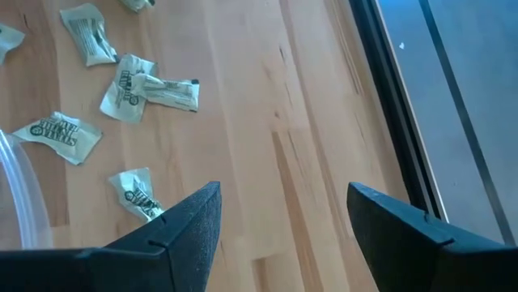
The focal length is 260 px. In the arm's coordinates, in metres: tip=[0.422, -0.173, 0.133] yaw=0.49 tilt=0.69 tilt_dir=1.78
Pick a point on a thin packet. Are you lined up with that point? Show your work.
Thin packet: at (70, 136)
Spot straight below the gripper: (240, 210)
Error right in the image ~ -0.142 m
Error up in the image ~ 0.054 m
Image right, in the arm's axes = (cos(yaw), sin(yaw)) = (cos(0.49), sin(0.49)) = (0.882, 0.471)
Image up, in the arm's axes = (-sin(yaw), cos(yaw)) = (-0.471, 0.882)
Move = error right * image right + error up * image up = -0.142 * (0.882, 0.471) + 0.054 * (-0.471, 0.882) = (-0.151, -0.019) m
New position = tip + move = (0.422, -0.173) + (-0.151, -0.019) = (0.271, -0.192) m
Length of the move = sqrt((-0.151)**2 + (-0.019)**2) = 0.152 m
Lined up (within 0.02 m)? 0.152 >= 0.02, so no
